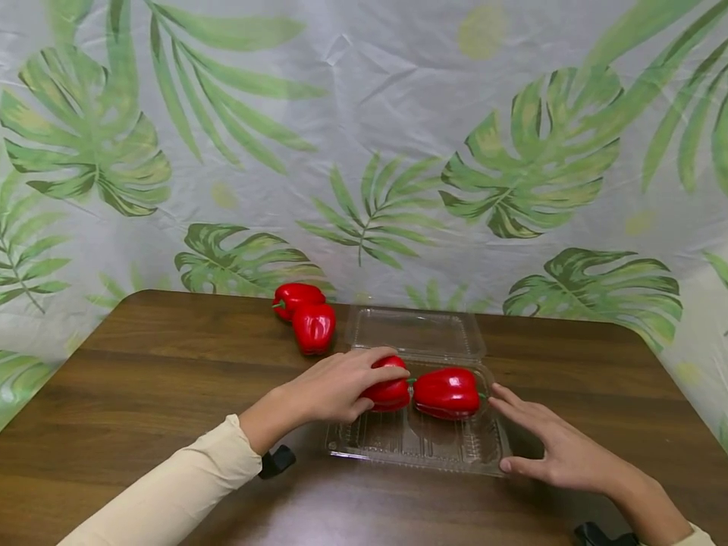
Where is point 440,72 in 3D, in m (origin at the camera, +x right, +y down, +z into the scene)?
(0.087, -0.255, 0.426)

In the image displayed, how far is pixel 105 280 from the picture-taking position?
65.9cm

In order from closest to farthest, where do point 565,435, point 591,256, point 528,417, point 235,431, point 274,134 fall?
point 235,431 → point 565,435 → point 528,417 → point 274,134 → point 591,256

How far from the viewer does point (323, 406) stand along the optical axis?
0.390m

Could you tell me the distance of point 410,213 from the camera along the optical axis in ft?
1.869

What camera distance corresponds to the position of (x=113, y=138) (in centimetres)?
50.4

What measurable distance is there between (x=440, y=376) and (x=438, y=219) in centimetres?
26.0

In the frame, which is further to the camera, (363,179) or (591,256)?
(591,256)

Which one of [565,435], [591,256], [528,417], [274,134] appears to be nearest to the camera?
[565,435]

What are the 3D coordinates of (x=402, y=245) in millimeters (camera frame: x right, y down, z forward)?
(64, -51, 619)

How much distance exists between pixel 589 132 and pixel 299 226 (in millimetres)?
426

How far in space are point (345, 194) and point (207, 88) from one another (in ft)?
0.763

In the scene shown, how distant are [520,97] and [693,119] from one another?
203mm

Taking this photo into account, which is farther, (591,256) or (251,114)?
(591,256)

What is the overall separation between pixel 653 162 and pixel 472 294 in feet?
1.104

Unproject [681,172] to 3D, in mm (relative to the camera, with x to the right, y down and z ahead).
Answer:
(416, -147, 496)

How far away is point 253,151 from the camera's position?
1.683 feet

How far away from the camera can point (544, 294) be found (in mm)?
681

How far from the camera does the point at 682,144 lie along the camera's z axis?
0.469 metres

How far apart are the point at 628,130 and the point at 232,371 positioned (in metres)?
0.666

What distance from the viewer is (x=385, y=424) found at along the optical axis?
1.719ft

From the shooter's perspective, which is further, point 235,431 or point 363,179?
point 363,179

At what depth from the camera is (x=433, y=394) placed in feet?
1.688
